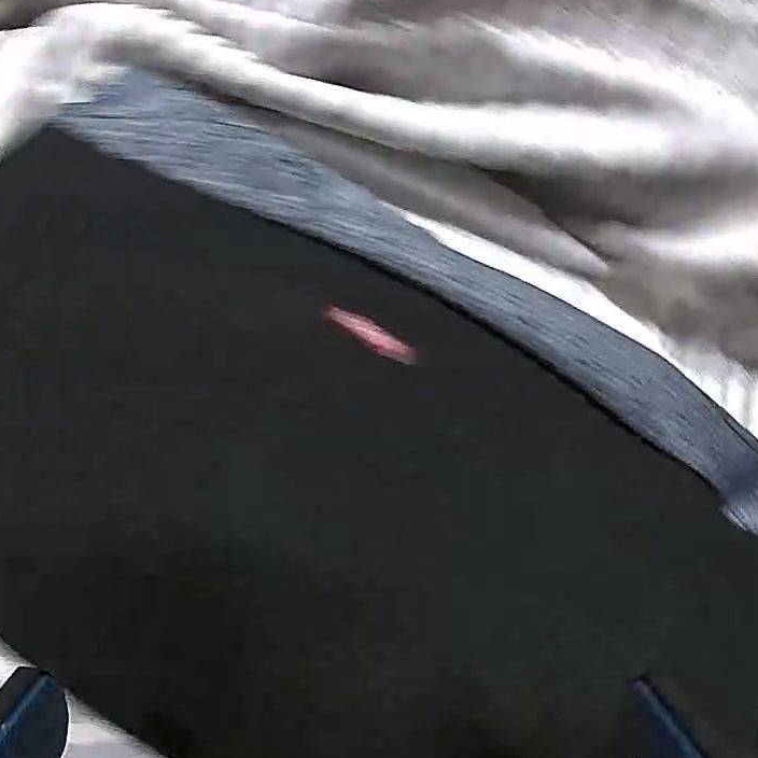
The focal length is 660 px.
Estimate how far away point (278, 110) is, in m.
0.246
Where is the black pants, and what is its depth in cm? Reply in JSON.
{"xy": [288, 501], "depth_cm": 18.6}
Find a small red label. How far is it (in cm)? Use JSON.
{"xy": [369, 334], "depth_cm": 21.6}
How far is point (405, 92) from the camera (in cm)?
23.2
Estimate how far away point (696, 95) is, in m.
0.190
